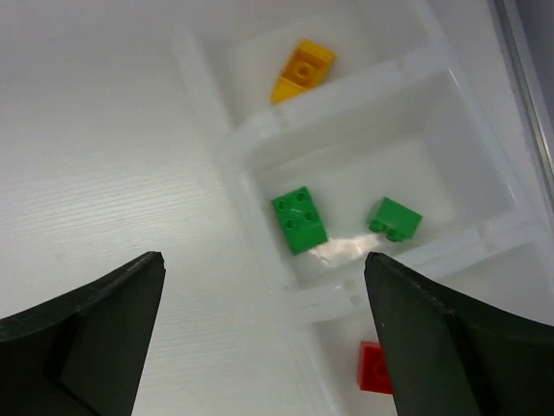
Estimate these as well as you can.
> Estimate the distance between the camera and the tray located at column 244, row 175.
[A] 40.5 in [B] 5.8 in [C] 11.1 in [D] 21.2 in
[C] 11.1 in
> How far from the camera would you say the point at column 43, row 63 is?
[A] 13.7 in [B] 6.7 in
[A] 13.7 in
> Camera-wise, the point at column 528, row 72 or the point at column 521, row 279, which is closer?
[A] the point at column 528, row 72 [B] the point at column 521, row 279
[B] the point at column 521, row 279
> Quick check: how far is the point at column 145, row 339 from the tray located at column 244, row 175?
[A] 6.7 in [B] 12.8 in
[A] 6.7 in
> Tell me the distance from the viewpoint to the point at column 74, row 237.
[A] 12.8 in [B] 27.7 in [C] 60.3 in
[A] 12.8 in
> Is the point at column 145, row 339 more remote from the camera than the point at column 512, row 213?
[A] No [B] Yes
[A] No
> I want to know how far the point at column 289, row 138 is from the camera.
[A] 10.5 in [B] 6.3 in [C] 17.4 in [D] 3.8 in
[A] 10.5 in
